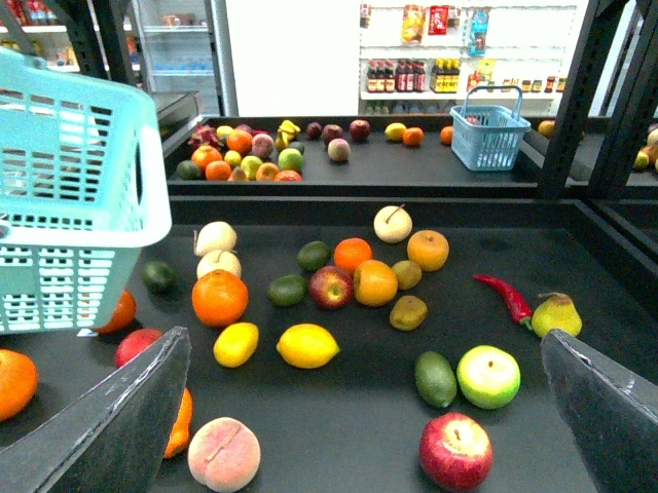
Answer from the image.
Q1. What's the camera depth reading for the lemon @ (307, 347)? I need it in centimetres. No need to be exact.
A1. 62 centimetres

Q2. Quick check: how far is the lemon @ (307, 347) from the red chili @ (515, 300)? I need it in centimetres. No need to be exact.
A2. 39 centimetres

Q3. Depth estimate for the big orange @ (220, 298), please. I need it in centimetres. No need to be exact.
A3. 69 centimetres

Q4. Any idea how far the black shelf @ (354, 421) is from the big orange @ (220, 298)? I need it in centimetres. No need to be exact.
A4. 29 centimetres

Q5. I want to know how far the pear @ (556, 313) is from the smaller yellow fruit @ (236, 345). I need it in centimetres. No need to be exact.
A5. 51 centimetres

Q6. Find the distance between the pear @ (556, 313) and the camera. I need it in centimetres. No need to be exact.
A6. 66 centimetres

